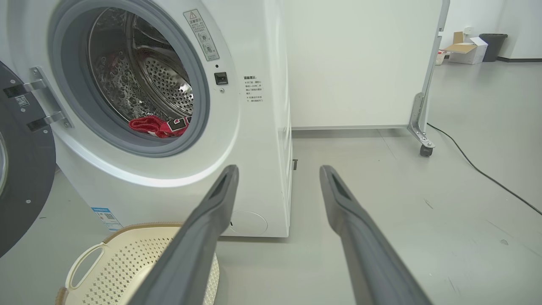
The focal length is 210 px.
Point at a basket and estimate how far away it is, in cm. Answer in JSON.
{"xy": [132, 248], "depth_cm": 51.4}
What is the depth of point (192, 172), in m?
0.487
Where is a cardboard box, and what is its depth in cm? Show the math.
Location: (467, 54)
Opposite edges: (451, 45), (483, 56)
Apparent span = √((483 − 451)² + (56 − 45)²) = 34 px
Actual span ≈ 34.9 cm
Depth = focal length × actual span / apparent span = 210 × 34.9 / 34 = 215.6 cm
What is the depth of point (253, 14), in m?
0.293
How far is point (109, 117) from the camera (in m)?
0.486
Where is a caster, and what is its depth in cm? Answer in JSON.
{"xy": [426, 151], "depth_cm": 85.3}
